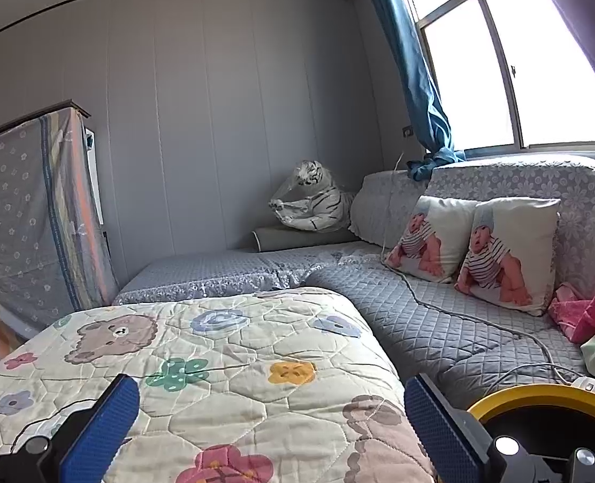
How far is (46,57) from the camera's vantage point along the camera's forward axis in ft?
6.16

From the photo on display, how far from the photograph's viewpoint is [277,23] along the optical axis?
2378 mm

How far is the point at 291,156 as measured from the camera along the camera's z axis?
252.2 cm

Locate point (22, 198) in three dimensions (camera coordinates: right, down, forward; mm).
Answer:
(-1733, -345, 1550)

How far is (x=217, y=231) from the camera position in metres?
2.43

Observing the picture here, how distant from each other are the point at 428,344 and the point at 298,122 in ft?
7.19

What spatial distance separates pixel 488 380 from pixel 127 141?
2569 mm

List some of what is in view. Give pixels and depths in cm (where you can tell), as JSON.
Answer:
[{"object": "round bin", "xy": [551, 425]}, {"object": "plush white tiger", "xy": [317, 201], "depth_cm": 233.4}]

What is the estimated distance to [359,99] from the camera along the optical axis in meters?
2.62

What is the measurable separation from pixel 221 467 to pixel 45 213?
6.795 feet

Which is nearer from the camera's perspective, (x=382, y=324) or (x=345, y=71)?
(x=382, y=324)

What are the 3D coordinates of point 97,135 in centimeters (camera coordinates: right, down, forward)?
(-150.8, -87.3, 211.2)

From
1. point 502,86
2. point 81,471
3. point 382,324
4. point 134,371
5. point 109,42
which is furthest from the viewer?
point 109,42

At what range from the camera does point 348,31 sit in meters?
2.53

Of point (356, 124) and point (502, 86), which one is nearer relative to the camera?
point (502, 86)

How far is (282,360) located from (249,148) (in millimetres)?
2223

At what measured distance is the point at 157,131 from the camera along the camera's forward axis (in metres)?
2.24

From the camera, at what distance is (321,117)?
8.368ft
